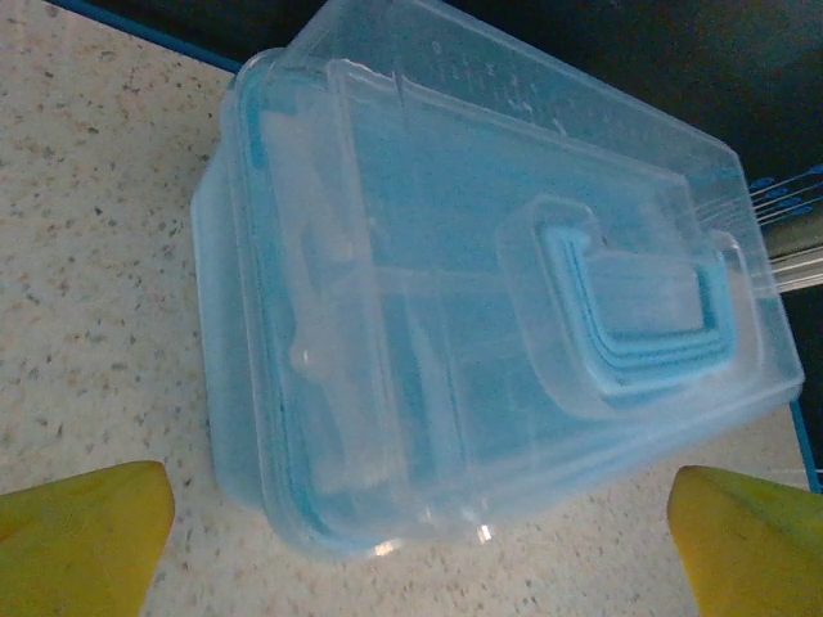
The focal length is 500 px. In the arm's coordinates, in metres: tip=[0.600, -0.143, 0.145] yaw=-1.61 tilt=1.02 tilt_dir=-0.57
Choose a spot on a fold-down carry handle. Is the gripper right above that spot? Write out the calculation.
Fold-down carry handle: at (630, 310)
Where the gripper would land: (299, 490)
Offset right in the image ≈ 0.087 m
Offset up in the image ≈ 0.056 m
Image right, in the arm's axes = (cos(yaw), sin(yaw)) = (cos(-1.61), sin(-1.61)) = (-0.039, -0.999)
Image up, in the arm's axes = (-sin(yaw), cos(yaw)) = (0.999, -0.039)
Move = offset right × image right + offset up × image up = 0.087 × (-0.039, -0.999) + 0.056 × (0.999, -0.039) = (0.053, -0.089) m
Target = tip + move = (0.600, -0.143) + (0.053, -0.089) = (0.653, -0.232) m
Distance to move = √(0.053² + (-0.089)²) = 0.104 m
Lined up (within 0.02 m)? 0.104 ≥ 0.02, so no
